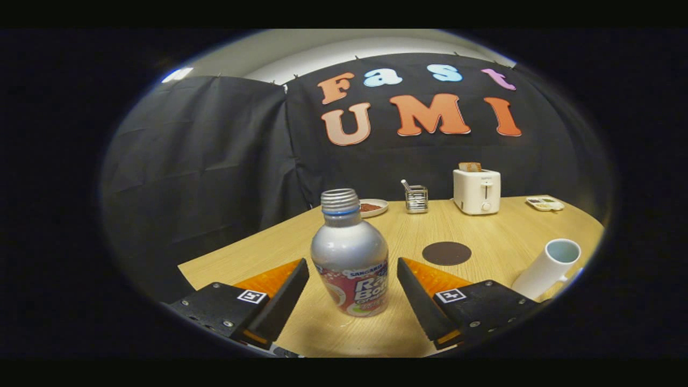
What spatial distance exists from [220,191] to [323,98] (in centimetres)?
97.0

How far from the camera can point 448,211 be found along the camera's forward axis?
579mm

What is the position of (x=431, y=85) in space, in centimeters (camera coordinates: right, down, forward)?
(45.8, -72.9, 68.1)

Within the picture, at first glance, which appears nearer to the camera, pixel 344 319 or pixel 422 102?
pixel 344 319

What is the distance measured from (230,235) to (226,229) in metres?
0.051

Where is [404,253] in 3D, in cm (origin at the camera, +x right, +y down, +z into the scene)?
(12.5, 13.5, 36.2)

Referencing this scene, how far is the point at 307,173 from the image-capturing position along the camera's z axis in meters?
1.250

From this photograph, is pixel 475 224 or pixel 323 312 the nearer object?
pixel 323 312

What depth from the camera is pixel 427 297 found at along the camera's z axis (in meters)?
0.083

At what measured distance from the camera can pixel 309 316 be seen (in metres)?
0.192

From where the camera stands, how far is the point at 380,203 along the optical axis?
76.0 cm

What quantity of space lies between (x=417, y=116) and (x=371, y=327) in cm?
101.0

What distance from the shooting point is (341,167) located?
1.147 metres

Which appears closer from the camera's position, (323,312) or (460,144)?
(323,312)

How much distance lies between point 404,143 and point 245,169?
97.8cm

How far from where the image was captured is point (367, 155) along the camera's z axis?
1.027 m

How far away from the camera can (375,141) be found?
3.190 ft

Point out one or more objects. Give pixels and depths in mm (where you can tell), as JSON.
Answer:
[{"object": "bottle", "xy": [350, 257], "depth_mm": 143}, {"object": "little metal holder", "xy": [415, 198], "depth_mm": 629}, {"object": "small plate", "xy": [373, 207], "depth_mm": 716}, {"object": "white cup", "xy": [548, 267]}]
